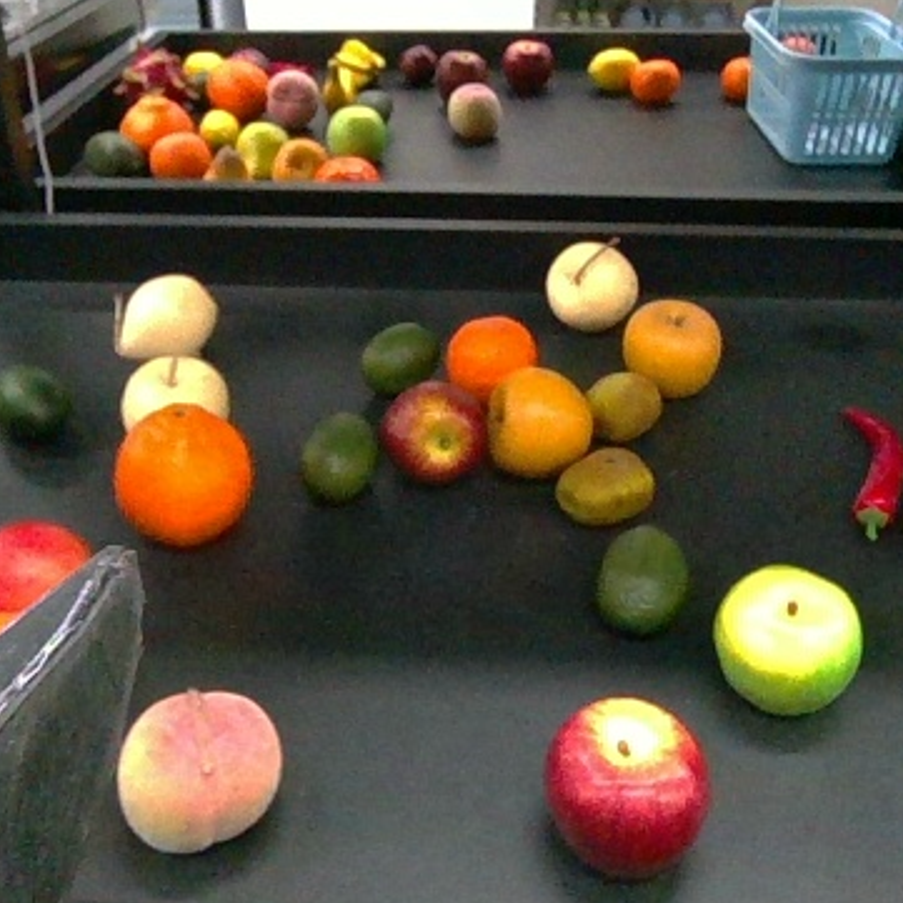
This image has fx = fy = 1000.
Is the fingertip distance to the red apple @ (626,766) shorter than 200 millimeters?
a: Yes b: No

b: No

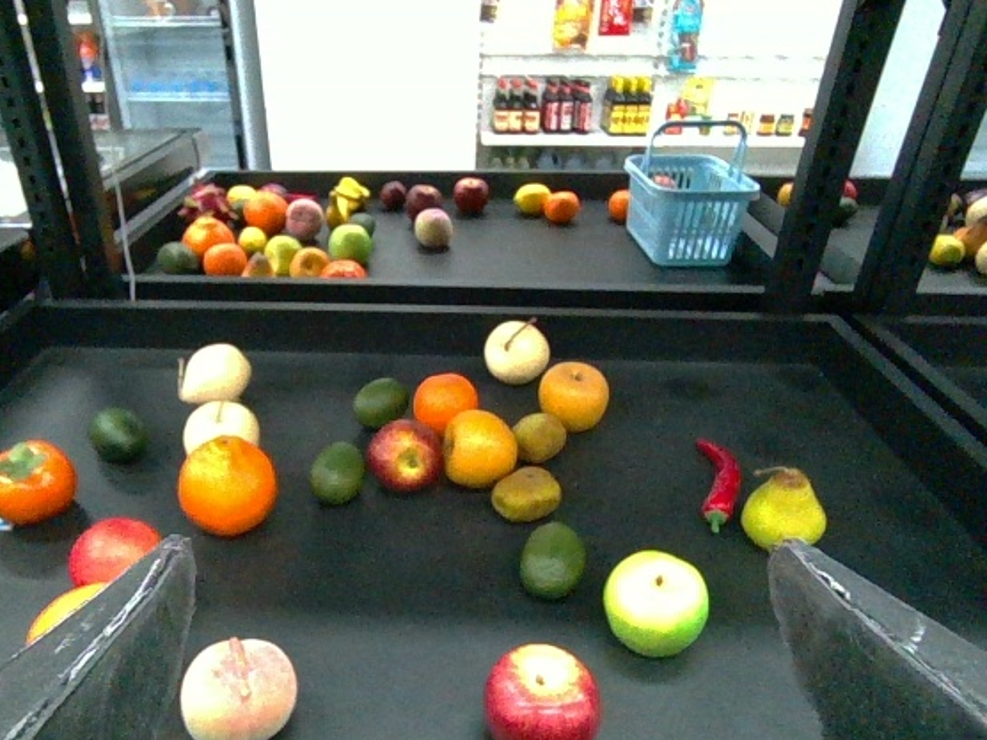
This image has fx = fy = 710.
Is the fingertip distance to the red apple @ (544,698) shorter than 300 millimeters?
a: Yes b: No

b: No

